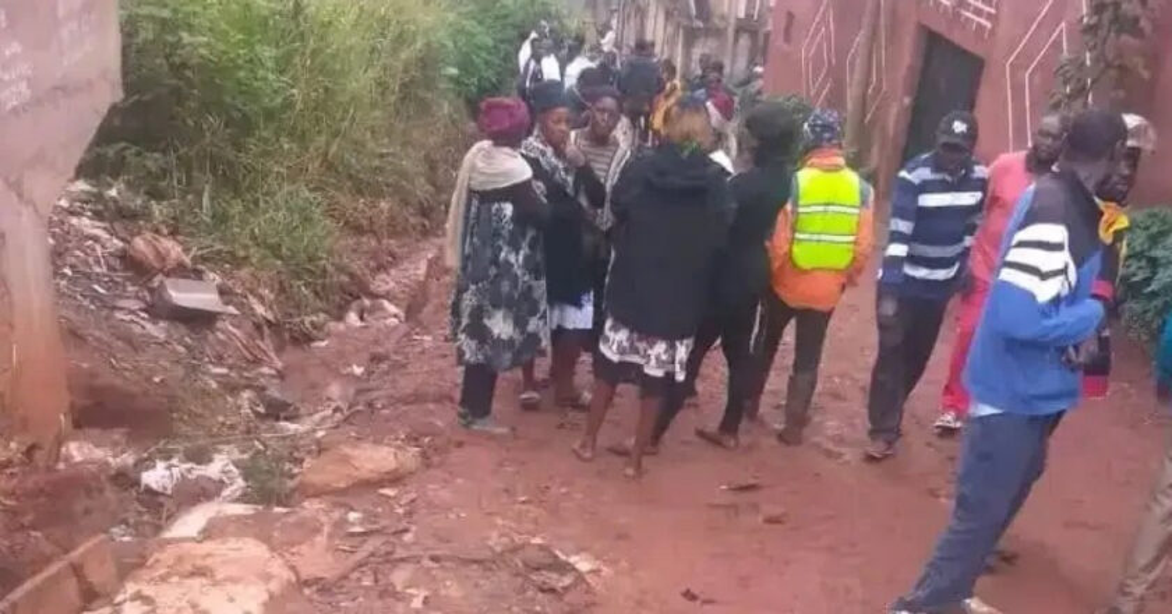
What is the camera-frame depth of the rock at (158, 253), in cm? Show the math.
Edge pixels: (125, 255), (188, 255)
Physical span across the line of sight ≈ 34.7 cm
Span in the image = 188 - 125 = 63 px
Focal length ≈ 1250 px
Distance = focal length × physical span / span in the image = 1250 × 34.7 / 63 = 688.5 cm
